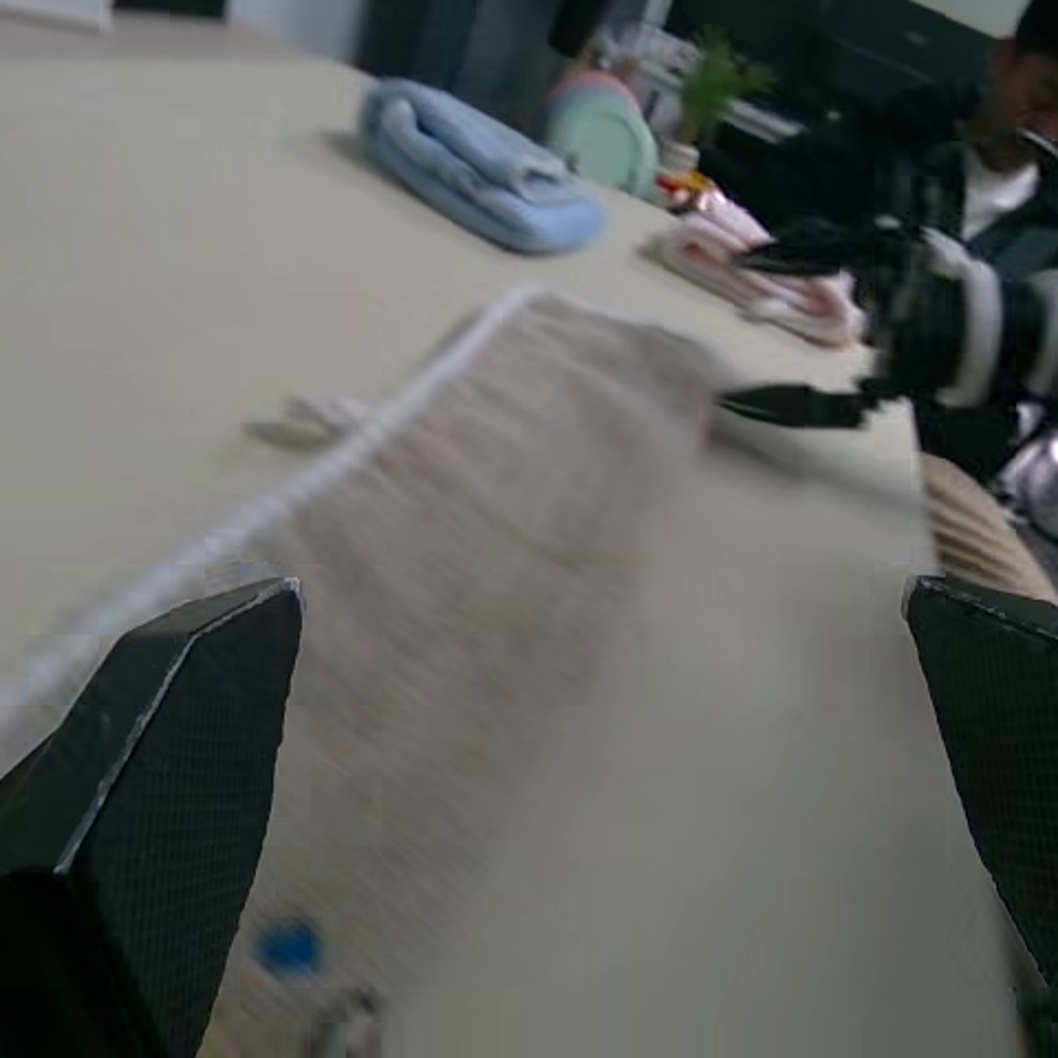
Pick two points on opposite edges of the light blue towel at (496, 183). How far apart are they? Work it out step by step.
True span ≈ 18.1 cm
Endpoints: (364, 106), (593, 239)
Apparent span = √((593 − 364)² + (239 − 106)²) = 265 px
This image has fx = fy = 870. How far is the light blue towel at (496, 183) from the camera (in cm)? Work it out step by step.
Distance = focal length × true span / apparent span = 870 × 18.1 / 265 = 59.4 cm
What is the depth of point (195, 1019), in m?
0.07
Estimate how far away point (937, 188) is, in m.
1.19
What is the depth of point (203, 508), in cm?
24.2
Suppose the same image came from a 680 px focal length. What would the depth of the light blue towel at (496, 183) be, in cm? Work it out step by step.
Distance = focal length × true span / apparent span = 680 × 18.1 / 265 = 46.4 cm
